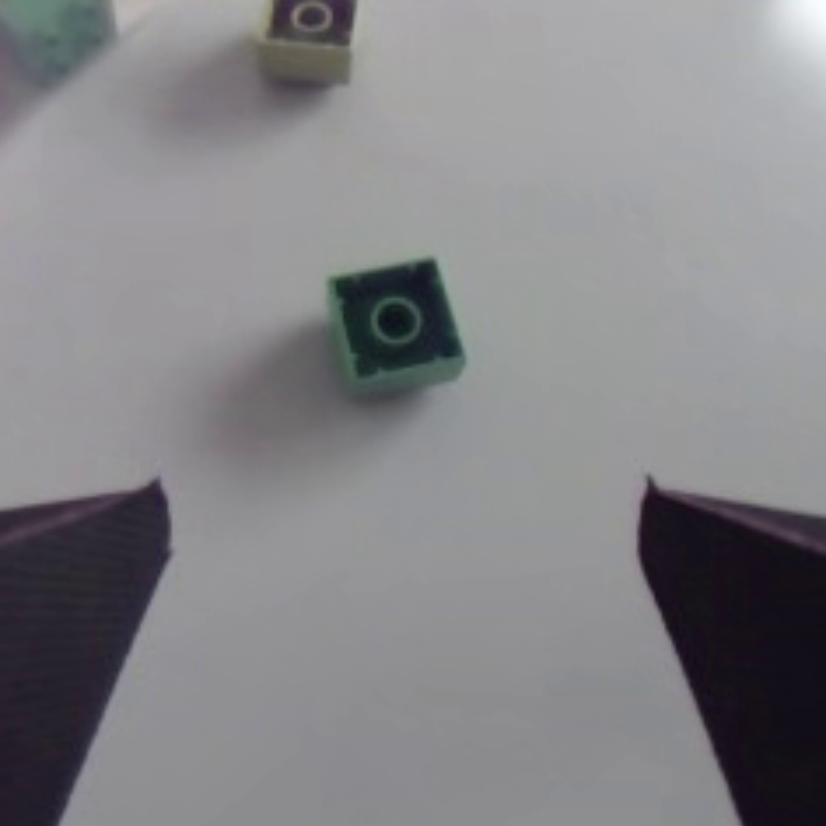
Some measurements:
- I'm wondering whether the dark green duplo brick located at <400, 344> is less wide than 0.02 m. Answer yes or no.
- No
